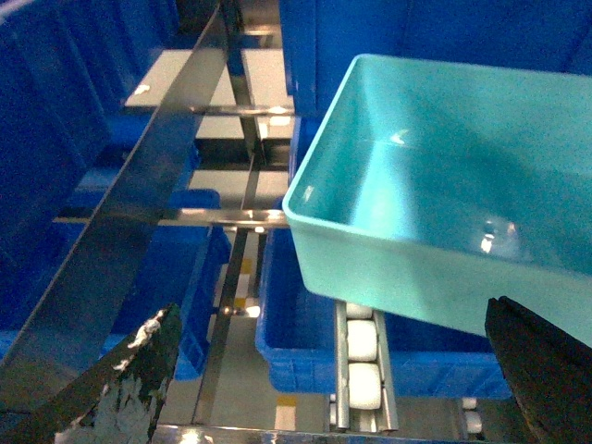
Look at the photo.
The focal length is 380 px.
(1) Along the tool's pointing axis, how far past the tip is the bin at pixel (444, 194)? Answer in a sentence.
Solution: The approach depth from the fingertips to the bin at pixel (444, 194) is about 267 mm.
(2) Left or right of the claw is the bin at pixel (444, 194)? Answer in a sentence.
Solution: The lateral correction needed for the bin at pixel (444, 194) is to the right.
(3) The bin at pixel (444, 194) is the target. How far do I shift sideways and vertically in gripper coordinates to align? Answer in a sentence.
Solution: The sideways and vertical offset from the gripper's axis to the bin at pixel (444, 194) is 134 mm to the right and 91 mm down.
